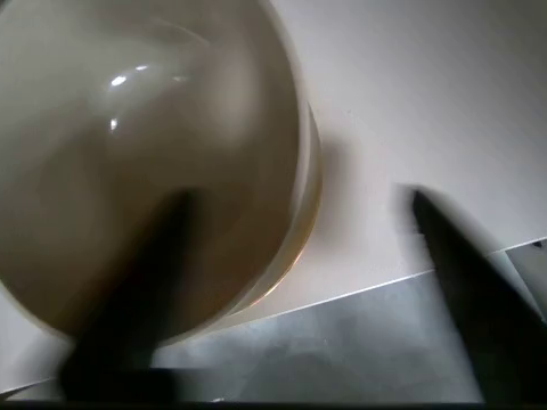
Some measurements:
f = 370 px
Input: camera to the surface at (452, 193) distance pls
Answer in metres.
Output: About 0.185 m.
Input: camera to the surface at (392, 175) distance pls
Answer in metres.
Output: About 0.189 m.
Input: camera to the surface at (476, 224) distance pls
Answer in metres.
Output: About 0.185 m.
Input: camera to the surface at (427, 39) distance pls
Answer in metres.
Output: About 0.179 m.
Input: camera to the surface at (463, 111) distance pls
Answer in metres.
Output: About 0.178 m.
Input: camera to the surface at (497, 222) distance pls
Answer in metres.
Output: About 0.184 m.
